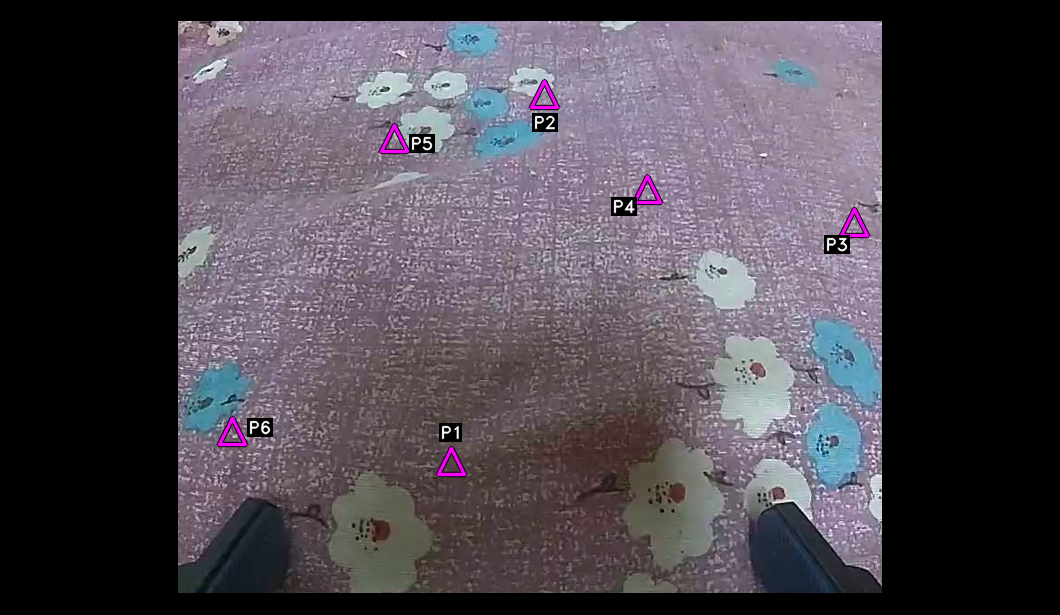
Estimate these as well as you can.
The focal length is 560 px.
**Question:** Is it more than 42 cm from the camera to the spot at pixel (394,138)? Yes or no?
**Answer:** no

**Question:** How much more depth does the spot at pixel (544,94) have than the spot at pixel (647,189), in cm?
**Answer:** 3.3

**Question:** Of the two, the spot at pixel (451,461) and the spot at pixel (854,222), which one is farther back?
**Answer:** spot at pixel (854,222)

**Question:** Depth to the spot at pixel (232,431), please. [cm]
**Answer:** 12.0

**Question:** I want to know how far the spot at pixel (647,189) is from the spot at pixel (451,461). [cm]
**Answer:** 10.5

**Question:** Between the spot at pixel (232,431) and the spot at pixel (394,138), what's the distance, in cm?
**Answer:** 11.5

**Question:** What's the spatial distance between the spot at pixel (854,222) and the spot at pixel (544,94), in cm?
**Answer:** 12.3

